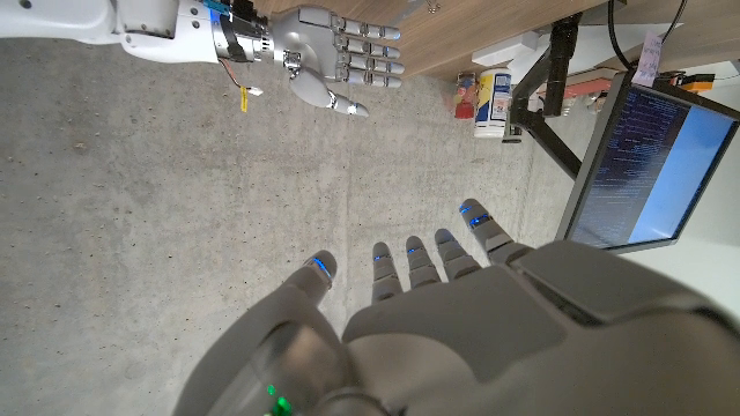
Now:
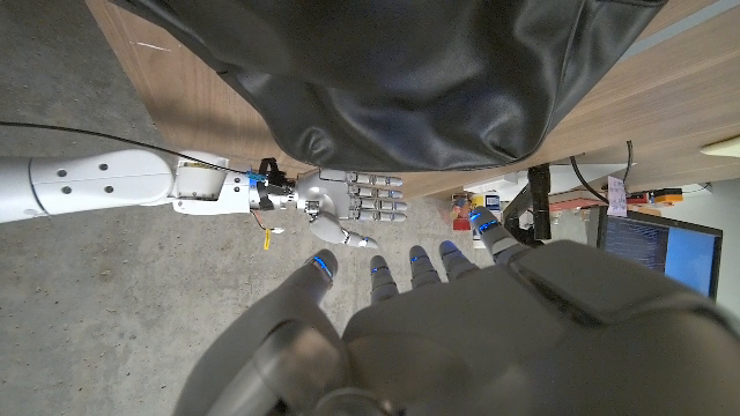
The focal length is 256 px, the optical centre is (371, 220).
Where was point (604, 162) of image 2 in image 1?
[644, 21]
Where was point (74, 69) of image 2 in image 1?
out of view
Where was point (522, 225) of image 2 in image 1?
[530, 108]
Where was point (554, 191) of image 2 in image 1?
[574, 67]
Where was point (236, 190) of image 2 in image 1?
[195, 25]
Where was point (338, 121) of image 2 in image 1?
out of view
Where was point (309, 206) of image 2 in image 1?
[288, 58]
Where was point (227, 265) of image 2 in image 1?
[211, 144]
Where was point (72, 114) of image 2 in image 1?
out of view
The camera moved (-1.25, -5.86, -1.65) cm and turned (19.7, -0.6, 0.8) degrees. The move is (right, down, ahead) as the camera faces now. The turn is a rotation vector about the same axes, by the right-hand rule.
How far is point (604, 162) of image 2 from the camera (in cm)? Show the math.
Same point in image 1: (644, 21)
Lens distortion: small, but non-square pixels can throw off triangulation
Depth by eye ≈ 69.8 cm
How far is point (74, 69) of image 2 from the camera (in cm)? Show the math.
Same point in image 1: out of view, so can't triangulate
Depth by eye ≈ 63.0 cm
